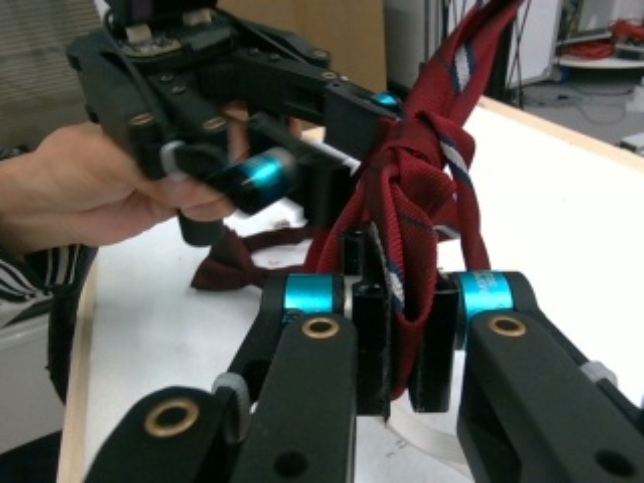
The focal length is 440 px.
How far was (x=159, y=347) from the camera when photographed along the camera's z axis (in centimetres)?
31.1

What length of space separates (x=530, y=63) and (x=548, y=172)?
2.060 meters

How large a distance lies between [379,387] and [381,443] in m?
0.166

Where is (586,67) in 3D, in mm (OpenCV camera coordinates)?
(1557, -1026, 2487)

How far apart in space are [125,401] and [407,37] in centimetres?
220.7

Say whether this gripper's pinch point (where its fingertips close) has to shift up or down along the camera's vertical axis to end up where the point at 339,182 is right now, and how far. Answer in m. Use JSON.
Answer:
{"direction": "up", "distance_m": 0.023}

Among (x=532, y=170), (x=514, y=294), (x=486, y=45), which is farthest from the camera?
(x=532, y=170)

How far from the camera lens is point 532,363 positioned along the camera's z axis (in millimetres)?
59

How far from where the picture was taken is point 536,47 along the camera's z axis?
210.4cm

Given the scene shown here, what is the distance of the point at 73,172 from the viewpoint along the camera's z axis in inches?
7.64

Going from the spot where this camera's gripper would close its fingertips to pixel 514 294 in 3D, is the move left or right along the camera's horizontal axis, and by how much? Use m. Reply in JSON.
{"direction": "right", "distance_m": 0.023}

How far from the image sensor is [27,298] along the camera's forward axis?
258mm

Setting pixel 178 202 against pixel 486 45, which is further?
pixel 178 202

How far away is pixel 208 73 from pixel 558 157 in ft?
1.335

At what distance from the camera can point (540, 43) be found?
6.876 feet

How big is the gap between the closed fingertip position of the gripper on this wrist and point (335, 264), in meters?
0.010

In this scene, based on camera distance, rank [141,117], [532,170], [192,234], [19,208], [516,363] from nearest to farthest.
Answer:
[516,363]
[141,117]
[19,208]
[192,234]
[532,170]

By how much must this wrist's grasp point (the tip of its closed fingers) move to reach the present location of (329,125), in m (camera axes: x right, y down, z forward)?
(-0.011, -0.051, 0.058)

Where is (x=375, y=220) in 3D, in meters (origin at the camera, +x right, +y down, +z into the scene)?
(0.011, -0.004, 0.092)

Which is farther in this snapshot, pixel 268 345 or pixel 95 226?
pixel 95 226

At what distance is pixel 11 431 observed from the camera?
3.645 feet

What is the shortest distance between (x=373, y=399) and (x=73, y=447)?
0.244 meters

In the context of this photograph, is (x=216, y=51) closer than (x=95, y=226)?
Yes

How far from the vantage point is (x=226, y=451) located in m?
0.056

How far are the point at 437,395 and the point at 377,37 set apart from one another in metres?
1.975

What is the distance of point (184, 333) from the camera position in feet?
1.050

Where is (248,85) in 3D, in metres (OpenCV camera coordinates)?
(-0.031, -0.066, 0.186)
